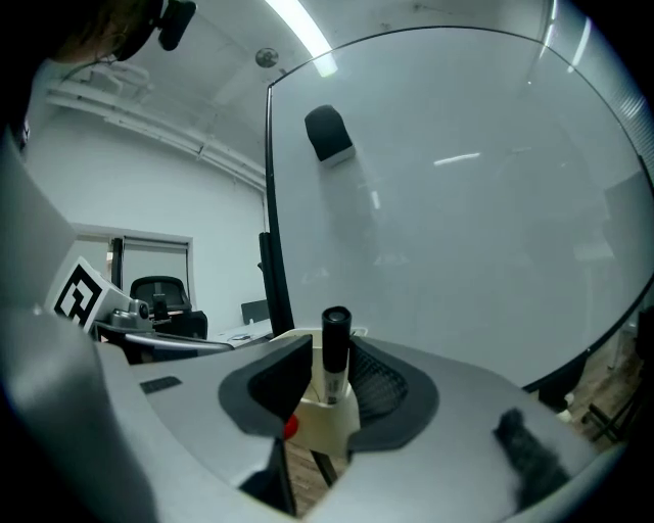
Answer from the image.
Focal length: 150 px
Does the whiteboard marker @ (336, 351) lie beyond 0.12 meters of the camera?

no

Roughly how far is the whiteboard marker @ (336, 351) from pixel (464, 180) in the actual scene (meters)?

Approximately 0.228 meters.

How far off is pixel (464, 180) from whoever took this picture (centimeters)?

Roughly 13.9 centimeters from the viewpoint.

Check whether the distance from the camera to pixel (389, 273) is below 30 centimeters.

yes

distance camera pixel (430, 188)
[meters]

It's roughly 0.157 meters from the lens.

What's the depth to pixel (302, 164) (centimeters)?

Estimated at 23.7 centimeters.

